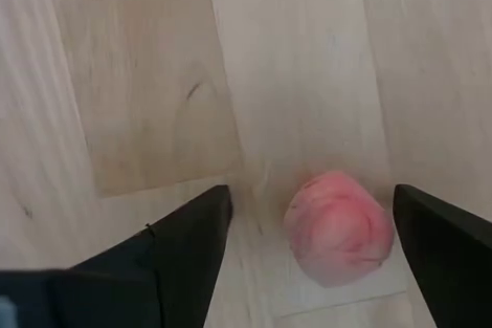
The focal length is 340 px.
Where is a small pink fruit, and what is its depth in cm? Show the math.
Pixel: (339, 228)
Opposite edges: (298, 192), (373, 270)
Span in pixels = sqrt((373 - 298)^2 + (270 - 192)^2) = 108 px
Real span: about 3.0 cm
Depth = focal length * real span / span in pixels = 340 * 3.0 / 108 = 9.4 cm
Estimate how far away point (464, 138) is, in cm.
11.1
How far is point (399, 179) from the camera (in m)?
0.111
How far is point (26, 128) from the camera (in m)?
0.103
